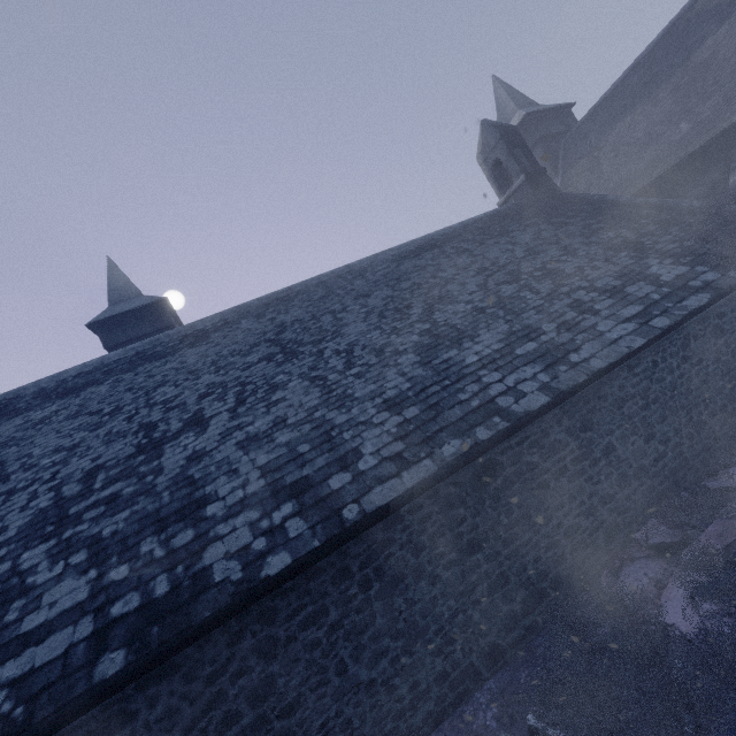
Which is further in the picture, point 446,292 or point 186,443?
point 446,292

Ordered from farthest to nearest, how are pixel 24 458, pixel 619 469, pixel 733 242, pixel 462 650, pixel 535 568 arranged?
pixel 733 242 → pixel 24 458 → pixel 619 469 → pixel 535 568 → pixel 462 650

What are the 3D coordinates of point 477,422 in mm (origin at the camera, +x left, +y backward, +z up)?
(-1863, -6242, -927)

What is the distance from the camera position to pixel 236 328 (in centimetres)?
1113

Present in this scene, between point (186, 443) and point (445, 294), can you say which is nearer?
point (186, 443)

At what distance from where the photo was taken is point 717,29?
48.0 feet

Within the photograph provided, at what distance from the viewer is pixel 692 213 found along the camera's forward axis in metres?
11.9

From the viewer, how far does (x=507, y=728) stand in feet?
14.7

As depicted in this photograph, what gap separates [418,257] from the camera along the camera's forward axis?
13.0 metres

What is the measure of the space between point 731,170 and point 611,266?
30.9 feet

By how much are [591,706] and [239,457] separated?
5696 millimetres

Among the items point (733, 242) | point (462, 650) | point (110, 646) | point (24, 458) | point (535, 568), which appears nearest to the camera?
point (110, 646)

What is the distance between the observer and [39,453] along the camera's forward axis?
7.84 metres

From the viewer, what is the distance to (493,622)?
5457 millimetres

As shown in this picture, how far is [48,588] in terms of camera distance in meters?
5.11

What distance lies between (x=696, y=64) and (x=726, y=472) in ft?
59.6

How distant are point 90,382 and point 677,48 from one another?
26441 mm

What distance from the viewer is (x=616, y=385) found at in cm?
703

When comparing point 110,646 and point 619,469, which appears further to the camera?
point 619,469

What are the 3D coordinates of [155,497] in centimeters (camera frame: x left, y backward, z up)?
(352, -611, -215)

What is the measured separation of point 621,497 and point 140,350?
40.5 feet

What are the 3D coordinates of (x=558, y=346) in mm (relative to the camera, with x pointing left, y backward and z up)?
(-3899, -7539, 436)

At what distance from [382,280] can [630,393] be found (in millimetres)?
7455
